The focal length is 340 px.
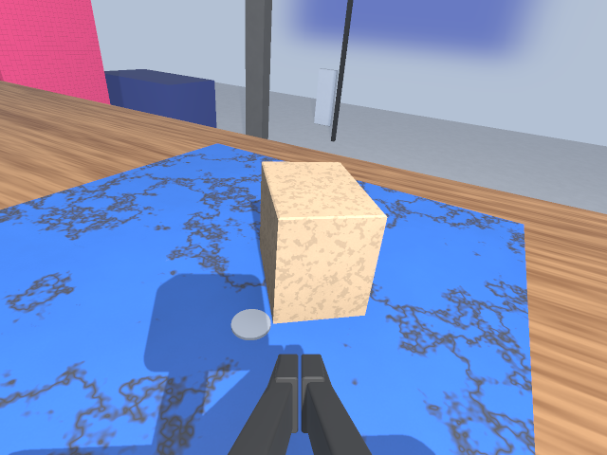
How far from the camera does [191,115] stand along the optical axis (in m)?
1.722

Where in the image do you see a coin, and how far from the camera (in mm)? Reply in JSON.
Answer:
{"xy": [250, 324], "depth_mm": 172}

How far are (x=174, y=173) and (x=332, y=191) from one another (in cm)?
21.9

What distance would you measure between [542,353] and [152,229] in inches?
9.76

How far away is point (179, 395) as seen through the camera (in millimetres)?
138

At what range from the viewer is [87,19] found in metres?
1.014

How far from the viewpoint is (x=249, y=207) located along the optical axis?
0.288 meters

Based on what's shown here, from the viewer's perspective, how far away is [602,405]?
0.494 feet

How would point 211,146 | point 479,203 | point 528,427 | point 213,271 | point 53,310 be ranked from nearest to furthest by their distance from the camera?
point 528,427 < point 53,310 < point 213,271 < point 479,203 < point 211,146

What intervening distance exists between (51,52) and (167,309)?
3.706ft

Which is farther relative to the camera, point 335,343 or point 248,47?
point 248,47

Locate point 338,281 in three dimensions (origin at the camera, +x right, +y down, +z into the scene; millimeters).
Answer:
(17, 26, 169)

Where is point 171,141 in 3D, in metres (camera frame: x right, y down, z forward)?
(-0.165, -0.107, 0.428)

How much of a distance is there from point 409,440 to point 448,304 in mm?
90

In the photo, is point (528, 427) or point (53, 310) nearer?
point (528, 427)

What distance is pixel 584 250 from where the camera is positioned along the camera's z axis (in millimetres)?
270

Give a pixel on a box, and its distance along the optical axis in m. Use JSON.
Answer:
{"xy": [317, 241], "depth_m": 0.155}

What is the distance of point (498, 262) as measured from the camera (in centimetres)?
24.5

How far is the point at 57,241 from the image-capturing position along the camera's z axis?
0.734 feet
